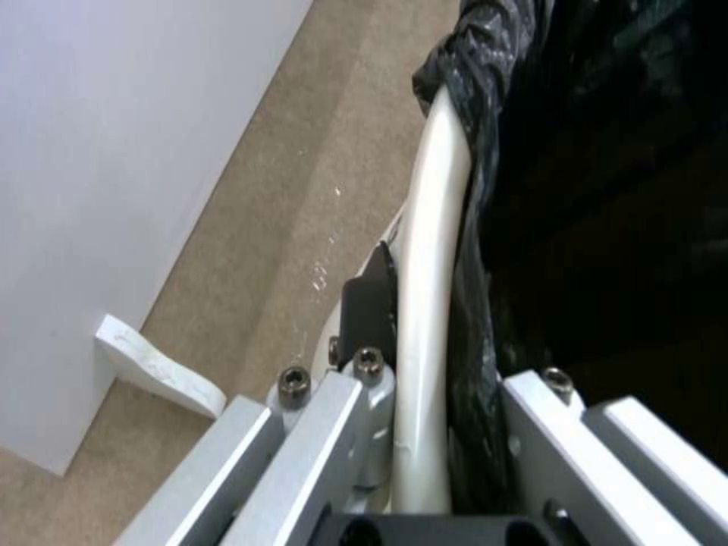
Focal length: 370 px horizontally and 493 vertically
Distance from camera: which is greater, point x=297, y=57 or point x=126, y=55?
point x=297, y=57
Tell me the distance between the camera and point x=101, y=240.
38 cm
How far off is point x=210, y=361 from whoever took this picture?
52 cm
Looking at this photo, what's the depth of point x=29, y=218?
29 cm
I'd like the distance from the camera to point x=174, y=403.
49 cm
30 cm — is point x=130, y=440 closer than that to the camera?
nope
